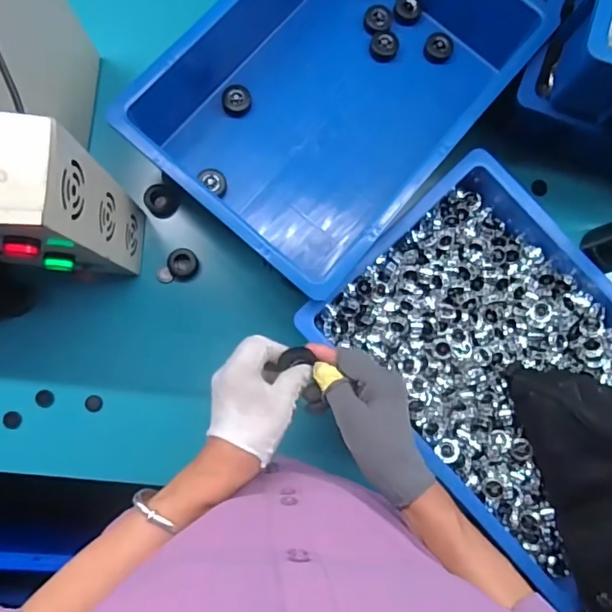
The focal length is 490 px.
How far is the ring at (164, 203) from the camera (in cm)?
65.2
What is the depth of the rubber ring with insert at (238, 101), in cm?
65.6
